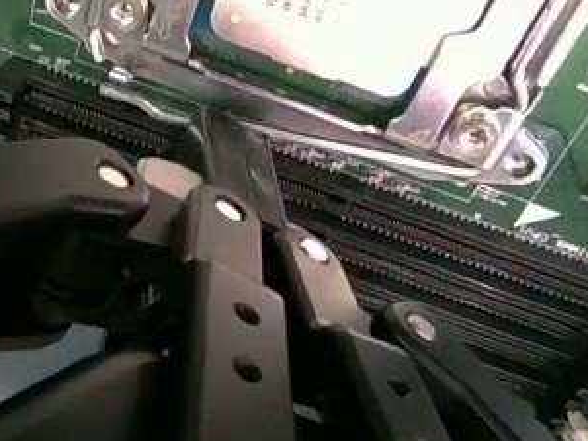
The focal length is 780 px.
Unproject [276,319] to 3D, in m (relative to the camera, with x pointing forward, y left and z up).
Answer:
(0.099, 0.002, -0.012)

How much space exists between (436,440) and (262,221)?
1.86 inches

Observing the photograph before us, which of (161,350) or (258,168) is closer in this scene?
(161,350)

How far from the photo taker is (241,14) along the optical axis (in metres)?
0.139

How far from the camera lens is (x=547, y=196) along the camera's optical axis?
0.165 meters

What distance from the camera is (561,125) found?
156 mm

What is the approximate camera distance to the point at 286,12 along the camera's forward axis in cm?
13.9

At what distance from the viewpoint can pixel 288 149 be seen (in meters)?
0.163

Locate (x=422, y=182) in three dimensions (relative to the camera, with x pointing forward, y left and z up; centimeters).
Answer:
(16.6, -2.6, 0.8)

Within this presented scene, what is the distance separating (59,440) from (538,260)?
0.123 m

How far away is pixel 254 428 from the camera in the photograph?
78 millimetres

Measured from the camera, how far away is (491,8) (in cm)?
13.7

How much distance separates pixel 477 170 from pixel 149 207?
0.238 feet

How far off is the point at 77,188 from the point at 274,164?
65 millimetres

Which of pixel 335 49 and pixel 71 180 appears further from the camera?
pixel 335 49

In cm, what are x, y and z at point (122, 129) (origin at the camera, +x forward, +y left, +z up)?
(16.0, 3.6, 1.9)

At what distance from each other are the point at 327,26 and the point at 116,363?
0.077m

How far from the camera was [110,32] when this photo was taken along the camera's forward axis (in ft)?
0.482

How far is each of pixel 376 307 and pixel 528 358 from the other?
0.035 m

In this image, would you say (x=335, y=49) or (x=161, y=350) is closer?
(x=161, y=350)

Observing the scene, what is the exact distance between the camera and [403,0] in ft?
0.448
